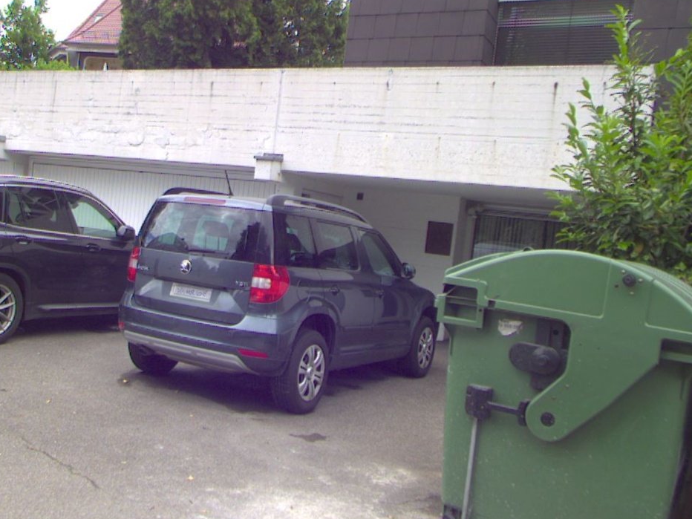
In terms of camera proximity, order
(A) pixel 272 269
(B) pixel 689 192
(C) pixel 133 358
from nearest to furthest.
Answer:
(B) pixel 689 192 → (A) pixel 272 269 → (C) pixel 133 358

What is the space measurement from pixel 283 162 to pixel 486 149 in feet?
8.54

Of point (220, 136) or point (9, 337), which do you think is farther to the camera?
point (220, 136)

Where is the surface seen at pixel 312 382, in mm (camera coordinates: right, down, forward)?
(-285, 949, 5930)

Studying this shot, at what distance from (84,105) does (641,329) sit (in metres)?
10.0

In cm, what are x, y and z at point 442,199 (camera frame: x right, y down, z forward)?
(139, -86, 1131)

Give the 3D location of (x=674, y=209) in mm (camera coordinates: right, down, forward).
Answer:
(1757, -267, 4316)

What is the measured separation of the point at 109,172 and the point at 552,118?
6882 millimetres

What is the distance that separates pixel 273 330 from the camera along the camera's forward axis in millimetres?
5482

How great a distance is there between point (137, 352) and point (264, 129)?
4.41 metres

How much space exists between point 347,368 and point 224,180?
16.0ft

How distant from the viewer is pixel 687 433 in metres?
3.06

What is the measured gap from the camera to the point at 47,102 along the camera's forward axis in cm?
1139

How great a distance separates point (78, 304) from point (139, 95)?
4.09 m

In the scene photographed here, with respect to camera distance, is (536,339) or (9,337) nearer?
(536,339)

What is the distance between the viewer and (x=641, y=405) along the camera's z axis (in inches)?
120

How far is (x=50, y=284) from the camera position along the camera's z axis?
735cm

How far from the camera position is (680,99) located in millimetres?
5245

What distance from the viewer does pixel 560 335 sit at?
3175 mm

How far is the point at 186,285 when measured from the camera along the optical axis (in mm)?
5750

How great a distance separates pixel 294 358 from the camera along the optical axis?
5629 millimetres

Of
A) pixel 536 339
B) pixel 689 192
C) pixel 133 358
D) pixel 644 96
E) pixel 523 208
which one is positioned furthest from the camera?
pixel 523 208

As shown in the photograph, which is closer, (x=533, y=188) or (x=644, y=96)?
(x=644, y=96)
